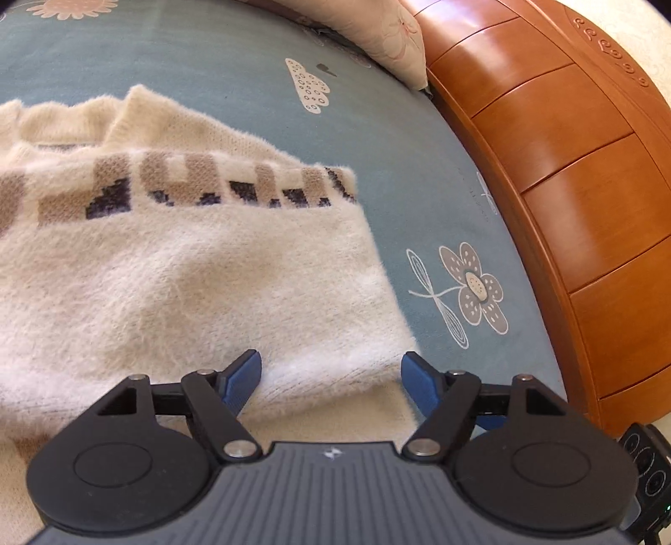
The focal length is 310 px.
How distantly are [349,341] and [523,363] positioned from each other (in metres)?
0.376

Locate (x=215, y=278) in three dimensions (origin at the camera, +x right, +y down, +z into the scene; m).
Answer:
(-0.061, -0.002, 0.156)

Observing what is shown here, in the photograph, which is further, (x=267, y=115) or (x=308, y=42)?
(x=308, y=42)

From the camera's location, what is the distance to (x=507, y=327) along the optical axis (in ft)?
1.370

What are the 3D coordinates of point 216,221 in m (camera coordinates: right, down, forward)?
(-0.066, -0.035, 0.168)

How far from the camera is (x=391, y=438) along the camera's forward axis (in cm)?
19.3

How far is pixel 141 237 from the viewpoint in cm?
13.4

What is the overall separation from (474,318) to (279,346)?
0.959 feet

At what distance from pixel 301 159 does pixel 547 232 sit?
0.598m

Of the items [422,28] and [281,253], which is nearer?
[281,253]

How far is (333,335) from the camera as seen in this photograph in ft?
0.601

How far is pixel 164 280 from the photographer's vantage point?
5.27 inches

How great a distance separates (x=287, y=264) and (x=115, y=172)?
11.7 centimetres

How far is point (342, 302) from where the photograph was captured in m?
0.202

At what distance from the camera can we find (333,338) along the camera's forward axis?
7.14 inches

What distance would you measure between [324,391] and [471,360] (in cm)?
23.1

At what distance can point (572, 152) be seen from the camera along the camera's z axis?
518mm

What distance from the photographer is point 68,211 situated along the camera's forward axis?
4.39 inches

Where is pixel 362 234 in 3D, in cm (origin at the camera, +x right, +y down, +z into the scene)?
(2.4, -3.8, 24.5)

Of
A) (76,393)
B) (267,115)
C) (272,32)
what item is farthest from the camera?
(272,32)

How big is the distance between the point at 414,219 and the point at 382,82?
0.410 metres

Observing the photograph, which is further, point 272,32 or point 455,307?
point 272,32

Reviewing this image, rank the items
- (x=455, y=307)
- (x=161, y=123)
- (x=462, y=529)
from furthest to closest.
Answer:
(x=455, y=307)
(x=161, y=123)
(x=462, y=529)
